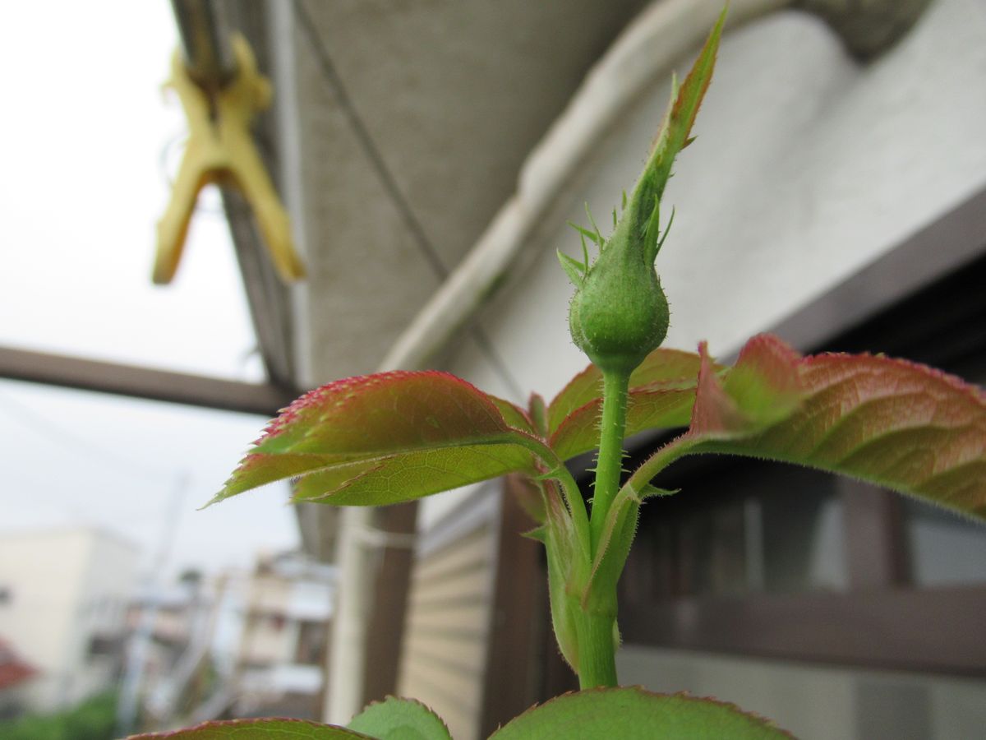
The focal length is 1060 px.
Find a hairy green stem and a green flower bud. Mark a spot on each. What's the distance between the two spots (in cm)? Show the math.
Hairy green stem: pixel (610, 449), depth ≈ 12.5 cm
Green flower bud: pixel (635, 242), depth ≈ 12.5 cm
Gap across the image ≈ 2.5 cm
Depth gap = 12.5 − 12.5 = 0.0 cm
Total distance = √(gap across the image² + depth gap²) = √(2.5² + 0.0²) = 2.5 cm
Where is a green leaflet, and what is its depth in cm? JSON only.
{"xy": [388, 440], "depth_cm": 12.8}
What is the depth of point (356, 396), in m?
0.126
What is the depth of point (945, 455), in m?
0.121
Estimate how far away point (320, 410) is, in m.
0.125
